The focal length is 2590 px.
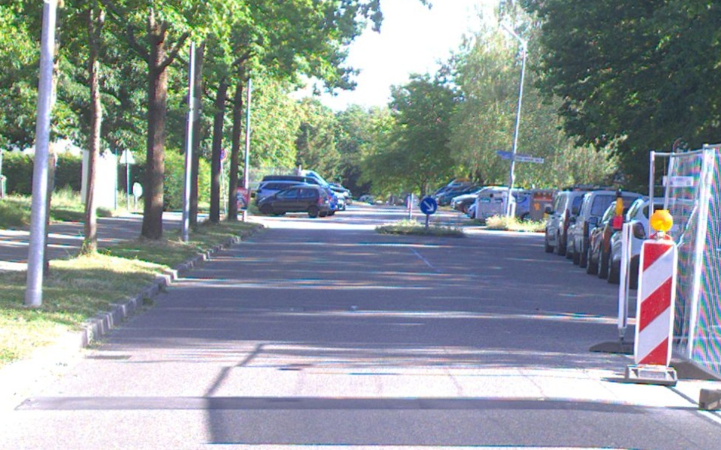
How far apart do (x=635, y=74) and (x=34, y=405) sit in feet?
164

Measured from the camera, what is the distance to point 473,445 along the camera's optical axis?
1560 cm

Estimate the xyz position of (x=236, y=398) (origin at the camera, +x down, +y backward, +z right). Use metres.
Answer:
(1.27, -19.06, -0.91)

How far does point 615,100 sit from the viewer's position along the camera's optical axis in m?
79.7

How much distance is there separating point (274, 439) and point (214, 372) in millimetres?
5793

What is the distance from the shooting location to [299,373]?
71.0ft

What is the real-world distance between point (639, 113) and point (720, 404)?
51.3 meters

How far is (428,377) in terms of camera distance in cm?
2103

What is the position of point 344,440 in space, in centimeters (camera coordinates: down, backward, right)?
(132, -1590, -10)

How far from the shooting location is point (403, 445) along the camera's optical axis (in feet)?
51.1

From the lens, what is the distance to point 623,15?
65.8 m

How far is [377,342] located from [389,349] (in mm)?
1266

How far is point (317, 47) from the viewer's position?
78807mm

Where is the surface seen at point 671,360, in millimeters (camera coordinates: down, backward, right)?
(1115, -21373, 2570)

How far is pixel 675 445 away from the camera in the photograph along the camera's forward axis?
52.2ft

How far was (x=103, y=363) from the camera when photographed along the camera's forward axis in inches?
892
